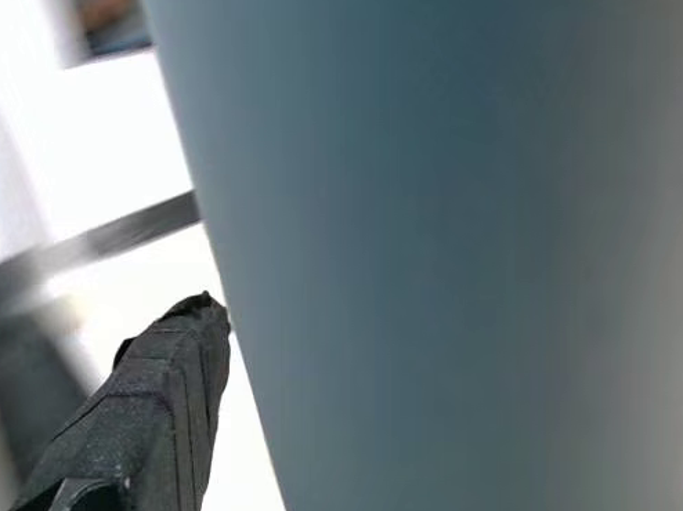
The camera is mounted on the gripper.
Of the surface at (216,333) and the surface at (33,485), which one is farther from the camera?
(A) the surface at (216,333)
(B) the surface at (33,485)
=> A
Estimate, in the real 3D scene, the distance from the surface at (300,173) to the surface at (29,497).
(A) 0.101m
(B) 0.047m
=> B
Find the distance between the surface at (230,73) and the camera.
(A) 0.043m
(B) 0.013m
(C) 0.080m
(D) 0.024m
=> A
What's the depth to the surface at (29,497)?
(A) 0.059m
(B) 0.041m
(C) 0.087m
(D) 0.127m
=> A
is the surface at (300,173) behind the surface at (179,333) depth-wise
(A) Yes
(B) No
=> B
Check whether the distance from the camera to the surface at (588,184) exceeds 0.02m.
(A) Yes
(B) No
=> A
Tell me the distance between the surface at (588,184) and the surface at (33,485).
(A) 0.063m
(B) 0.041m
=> A
